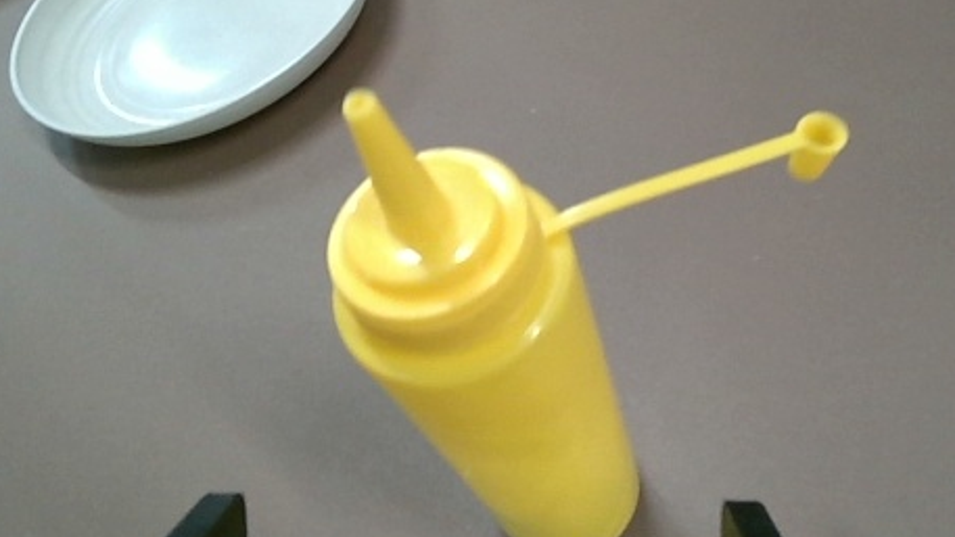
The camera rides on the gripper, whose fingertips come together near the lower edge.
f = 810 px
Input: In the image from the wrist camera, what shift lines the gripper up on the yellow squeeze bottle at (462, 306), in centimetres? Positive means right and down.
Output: (-0.3, -4.9)
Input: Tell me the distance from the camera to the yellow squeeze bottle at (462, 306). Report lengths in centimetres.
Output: 13.5
